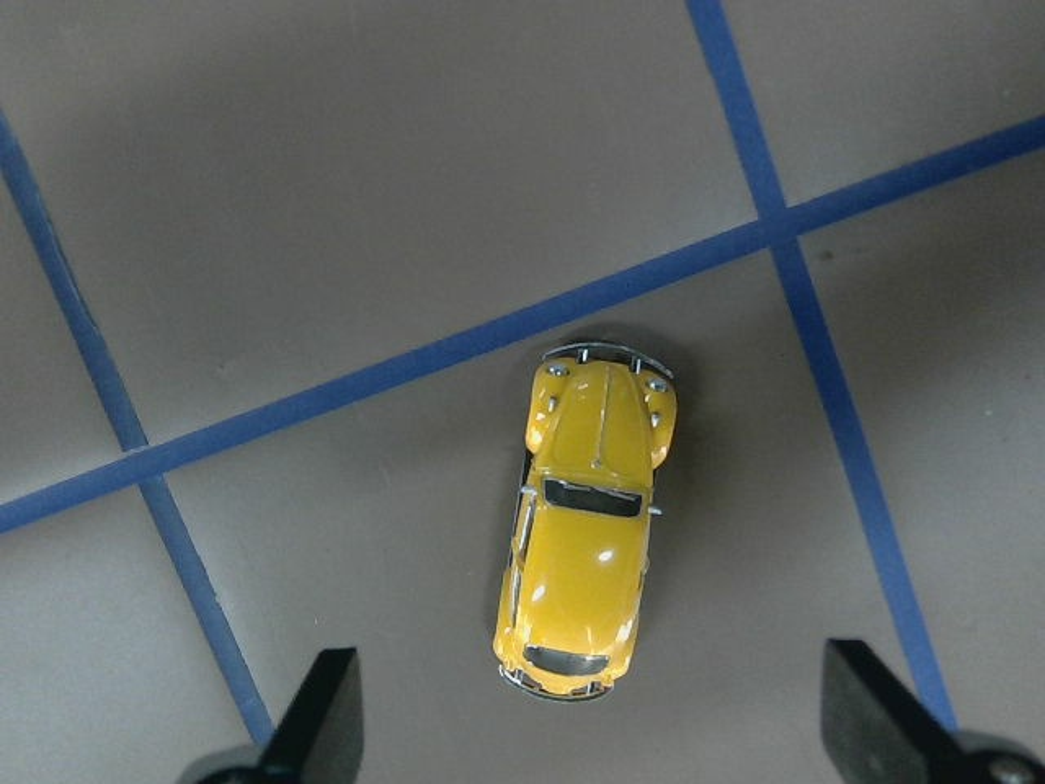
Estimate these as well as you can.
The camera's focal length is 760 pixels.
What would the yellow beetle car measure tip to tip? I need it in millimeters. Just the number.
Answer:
114
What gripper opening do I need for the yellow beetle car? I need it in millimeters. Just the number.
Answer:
40
